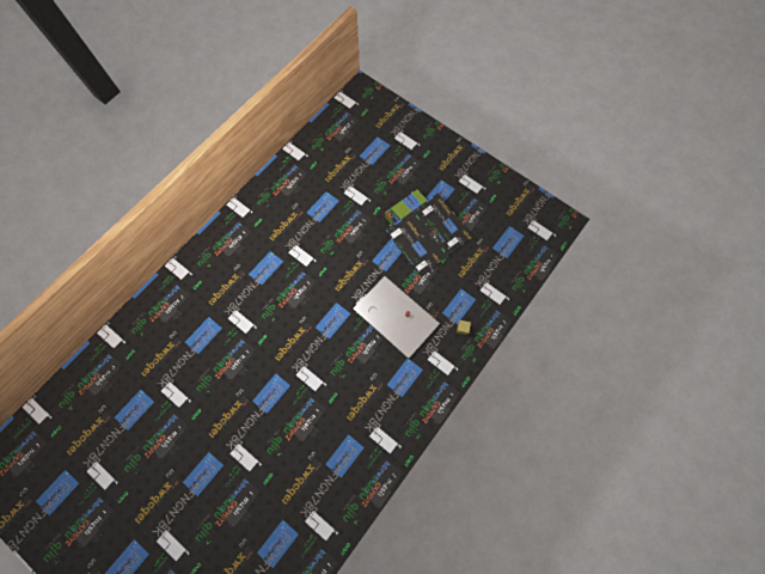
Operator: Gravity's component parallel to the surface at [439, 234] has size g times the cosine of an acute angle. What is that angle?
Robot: 79°
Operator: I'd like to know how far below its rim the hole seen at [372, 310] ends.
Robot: 0.006 metres
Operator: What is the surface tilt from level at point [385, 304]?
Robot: 0°
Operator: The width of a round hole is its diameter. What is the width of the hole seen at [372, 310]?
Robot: 0.020 metres
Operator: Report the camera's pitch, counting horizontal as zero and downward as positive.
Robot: 72°
